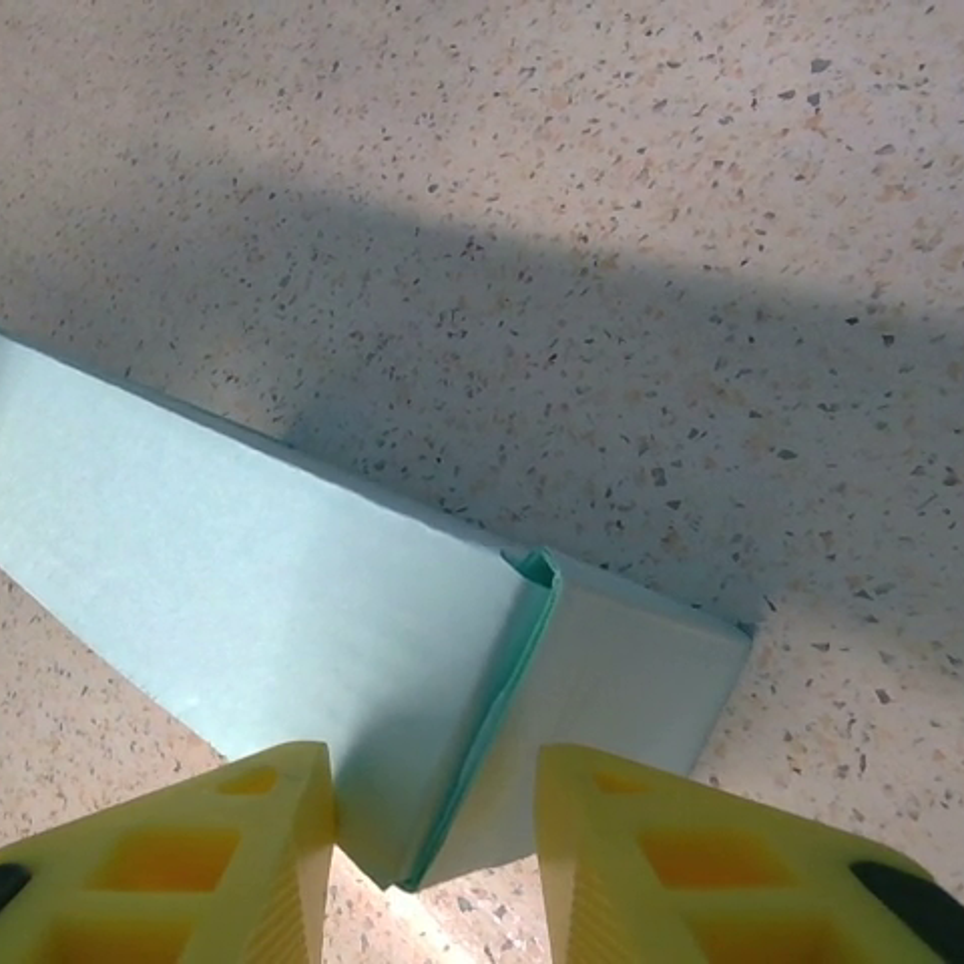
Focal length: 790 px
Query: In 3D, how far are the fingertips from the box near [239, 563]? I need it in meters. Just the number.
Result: 0.039
